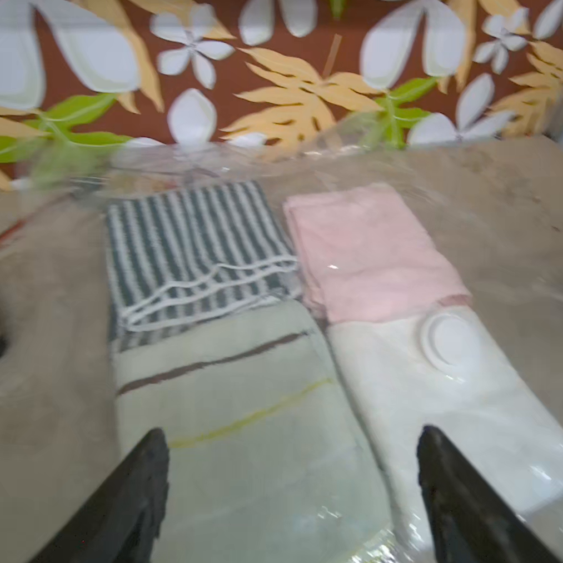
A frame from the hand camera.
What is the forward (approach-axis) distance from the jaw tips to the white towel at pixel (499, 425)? 5.4 inches
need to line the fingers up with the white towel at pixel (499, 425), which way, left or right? right
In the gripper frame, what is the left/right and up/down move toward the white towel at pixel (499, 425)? 6.2 inches right, 6.6 inches down
